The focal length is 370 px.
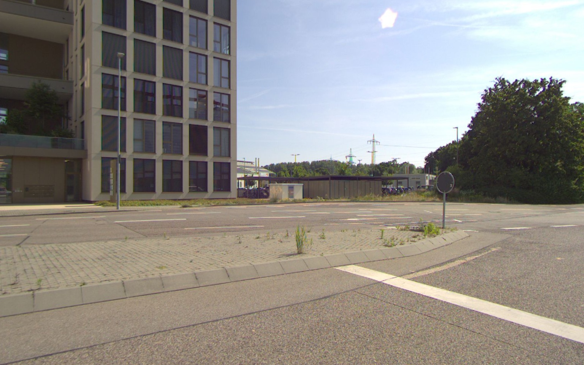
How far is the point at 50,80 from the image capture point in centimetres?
3691

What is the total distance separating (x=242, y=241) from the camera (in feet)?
25.0

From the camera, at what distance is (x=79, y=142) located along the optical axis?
35.2 m

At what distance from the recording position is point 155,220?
14.0 meters

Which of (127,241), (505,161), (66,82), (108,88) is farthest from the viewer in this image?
(505,161)

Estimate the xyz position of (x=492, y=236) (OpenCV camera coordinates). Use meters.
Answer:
(5.32, 1.38, 10.34)

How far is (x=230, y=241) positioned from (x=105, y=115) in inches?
1148

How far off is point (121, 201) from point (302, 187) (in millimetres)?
24803

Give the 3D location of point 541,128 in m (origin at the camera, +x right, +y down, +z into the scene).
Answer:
(28.86, -6.10, 45.37)

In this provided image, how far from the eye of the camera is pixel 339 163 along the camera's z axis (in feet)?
230

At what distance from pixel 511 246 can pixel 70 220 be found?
1424cm

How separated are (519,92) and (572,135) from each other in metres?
7.56

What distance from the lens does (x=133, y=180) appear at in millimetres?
33388

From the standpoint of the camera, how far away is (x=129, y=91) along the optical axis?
3291 centimetres

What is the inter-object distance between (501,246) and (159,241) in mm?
7545

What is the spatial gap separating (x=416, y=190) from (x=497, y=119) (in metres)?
14.4

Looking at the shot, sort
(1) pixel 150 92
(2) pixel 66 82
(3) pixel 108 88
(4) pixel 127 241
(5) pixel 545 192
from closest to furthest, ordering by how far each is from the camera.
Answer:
(4) pixel 127 241
(3) pixel 108 88
(1) pixel 150 92
(2) pixel 66 82
(5) pixel 545 192

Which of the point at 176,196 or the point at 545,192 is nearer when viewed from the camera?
the point at 176,196

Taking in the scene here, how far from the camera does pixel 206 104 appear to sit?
37.8 meters

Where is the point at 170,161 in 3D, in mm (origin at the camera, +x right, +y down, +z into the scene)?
(-11846, -1963, 35594)

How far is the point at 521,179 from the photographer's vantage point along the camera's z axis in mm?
42211

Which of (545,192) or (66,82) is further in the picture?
(545,192)

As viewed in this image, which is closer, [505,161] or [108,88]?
[108,88]
